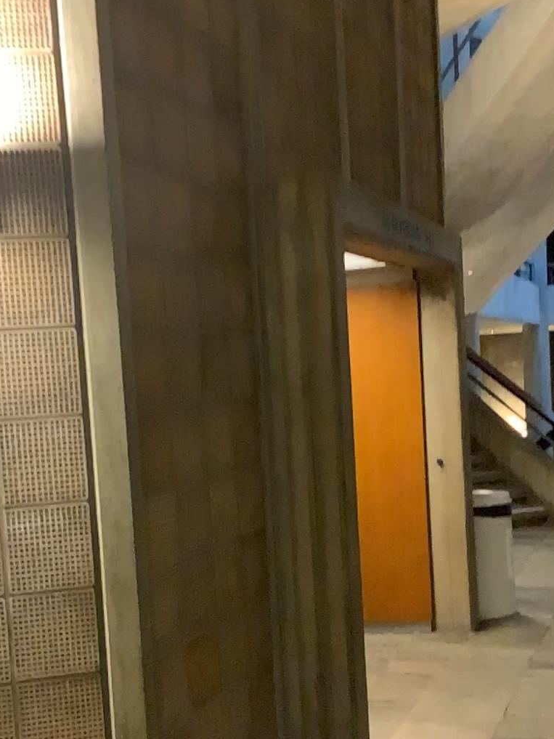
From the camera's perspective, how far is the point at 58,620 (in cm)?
330

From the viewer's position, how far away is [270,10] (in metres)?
4.86

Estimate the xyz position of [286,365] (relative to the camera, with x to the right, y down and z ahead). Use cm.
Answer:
(4, -1, 434)

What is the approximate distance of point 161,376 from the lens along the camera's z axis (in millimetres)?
3649

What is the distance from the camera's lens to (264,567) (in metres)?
4.38

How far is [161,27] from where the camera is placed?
12.5 ft

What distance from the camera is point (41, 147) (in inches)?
130

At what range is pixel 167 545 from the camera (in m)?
3.63

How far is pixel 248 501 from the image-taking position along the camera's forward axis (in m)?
4.37

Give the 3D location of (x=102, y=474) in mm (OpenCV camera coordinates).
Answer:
(-499, 297, 3280)

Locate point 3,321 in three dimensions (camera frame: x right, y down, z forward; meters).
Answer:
(-0.77, -0.13, 3.26)

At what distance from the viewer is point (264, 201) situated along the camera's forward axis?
450 cm
